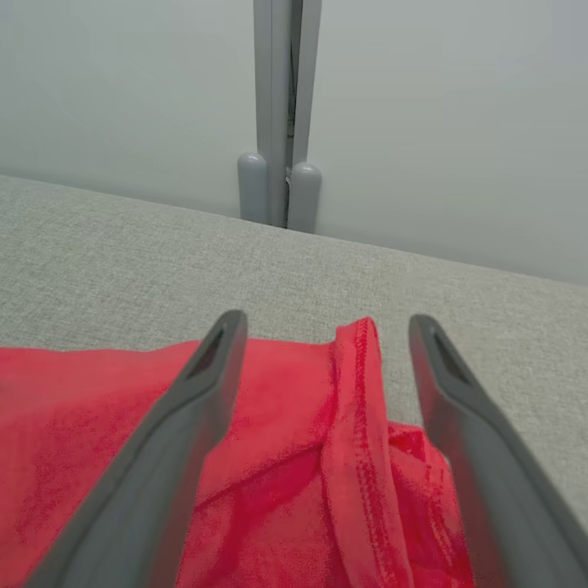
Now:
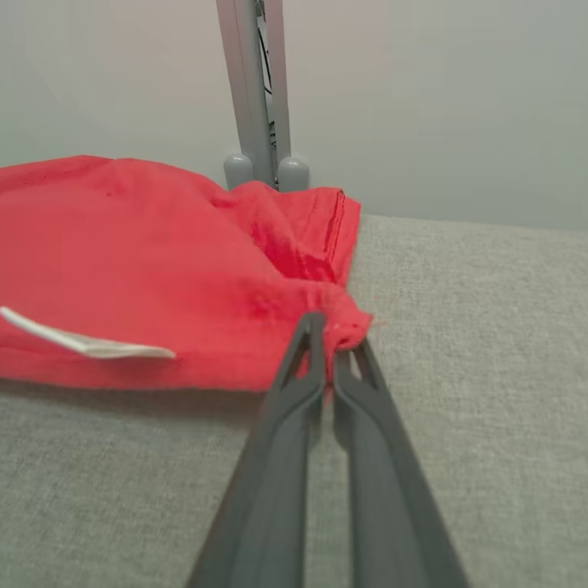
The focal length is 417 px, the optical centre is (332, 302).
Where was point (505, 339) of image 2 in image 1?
[521, 400]
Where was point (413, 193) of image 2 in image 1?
[419, 209]
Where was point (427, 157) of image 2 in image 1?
[438, 178]
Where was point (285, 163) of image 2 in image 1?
[299, 168]
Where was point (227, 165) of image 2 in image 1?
[241, 162]
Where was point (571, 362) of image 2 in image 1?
[575, 426]
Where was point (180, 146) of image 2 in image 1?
[193, 136]
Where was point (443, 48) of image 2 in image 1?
[469, 80]
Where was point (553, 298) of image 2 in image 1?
[562, 361]
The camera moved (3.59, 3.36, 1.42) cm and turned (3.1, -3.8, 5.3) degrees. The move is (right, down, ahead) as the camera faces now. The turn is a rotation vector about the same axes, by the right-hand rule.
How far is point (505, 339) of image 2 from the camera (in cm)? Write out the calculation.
In image 1: (521, 400)
Lens distortion: small
Without the rotation = (521, 400) rotated by (-3.1, 3.8, -5.3) degrees = (568, 408)
Shift in y = 408 − 339 = 69 px
Pixels from centre = 408 − 302 = 106 px
Depth = (focal length × move down − pixels from centre × move ahead) ÷ shift = (417 × 3.36 − 106 × 1.42) ÷ 69 = (1401.12 − 150.52) ÷ 69 = 1250.6 ÷ 69 = 18.1 cm
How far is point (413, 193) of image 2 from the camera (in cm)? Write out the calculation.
In image 1: (419, 209)
Lens distortion: small
Without the rotation = (419, 209) rotated by (-3.1, 3.8, -5.3) degrees = (439, 222)
Shift in y = 222 − 193 = 29 px
Pixels from centre = 222 − 302 = -80 px
Depth = (focal length × move down − pixels from centre × move ahead) ÷ shift = (417 × 3.36 − (-80) × 1.42) ÷ 29 = (1401.12 − (-113.6)) ÷ 29 = 1514.72 ÷ 29 = 52.2 cm
